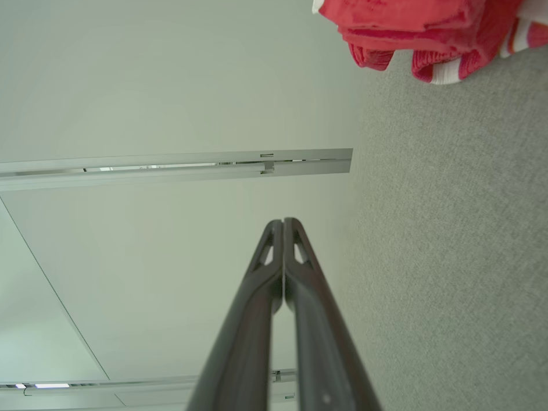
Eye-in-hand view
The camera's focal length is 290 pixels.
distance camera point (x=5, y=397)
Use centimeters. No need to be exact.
~129 cm
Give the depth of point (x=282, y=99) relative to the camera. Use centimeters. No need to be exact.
~69 cm
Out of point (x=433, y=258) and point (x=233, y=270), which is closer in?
point (x=433, y=258)
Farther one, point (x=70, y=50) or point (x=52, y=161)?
point (x=52, y=161)
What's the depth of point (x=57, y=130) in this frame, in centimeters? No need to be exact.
~70 cm
